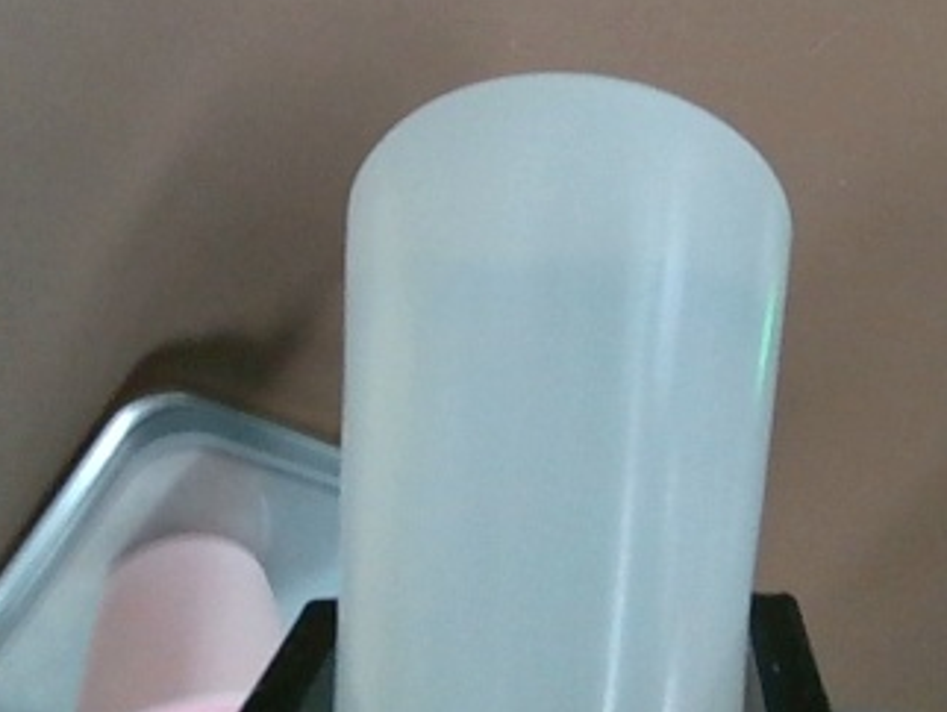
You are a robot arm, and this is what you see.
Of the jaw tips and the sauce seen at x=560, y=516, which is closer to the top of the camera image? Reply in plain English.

The sauce seen at x=560, y=516 is closer to the top edge than the jaw tips.

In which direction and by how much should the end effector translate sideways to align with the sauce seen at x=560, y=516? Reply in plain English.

Something like 0.3 cm right.

